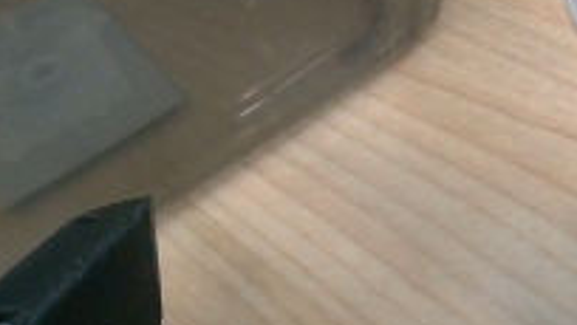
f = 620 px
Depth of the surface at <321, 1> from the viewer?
0.18 m
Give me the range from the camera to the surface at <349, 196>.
0.14 m
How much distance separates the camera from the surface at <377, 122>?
0.15 m
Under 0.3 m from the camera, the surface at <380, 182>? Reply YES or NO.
YES
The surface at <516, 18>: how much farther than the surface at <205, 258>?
0.03 m
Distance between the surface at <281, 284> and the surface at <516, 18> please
0.10 m
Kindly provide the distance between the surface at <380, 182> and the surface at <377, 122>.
0.02 m
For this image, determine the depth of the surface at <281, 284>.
0.12 m
